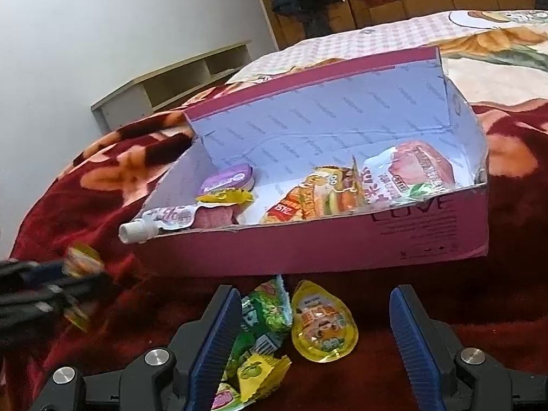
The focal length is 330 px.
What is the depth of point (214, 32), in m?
2.322
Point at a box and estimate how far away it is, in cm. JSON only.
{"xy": [370, 243], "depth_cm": 18.5}
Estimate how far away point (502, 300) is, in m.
0.160
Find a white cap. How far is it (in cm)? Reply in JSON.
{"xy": [136, 231], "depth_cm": 21.3}
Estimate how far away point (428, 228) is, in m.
0.171
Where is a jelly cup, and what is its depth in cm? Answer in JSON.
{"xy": [321, 325], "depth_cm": 17.9}
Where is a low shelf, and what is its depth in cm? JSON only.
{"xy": [171, 86], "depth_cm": 154.7}
